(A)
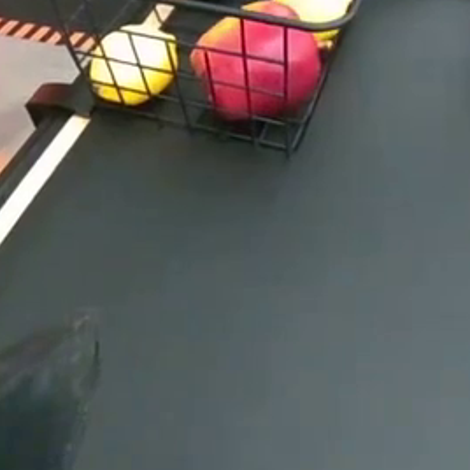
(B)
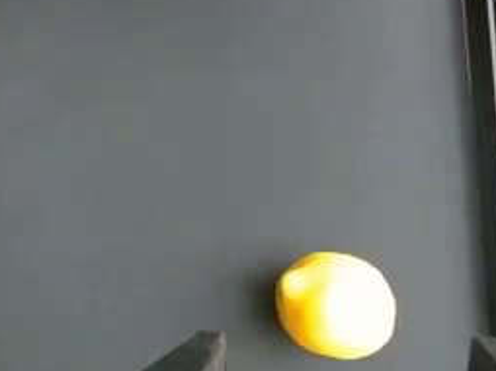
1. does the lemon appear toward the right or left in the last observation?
right
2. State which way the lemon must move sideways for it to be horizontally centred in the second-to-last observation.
right
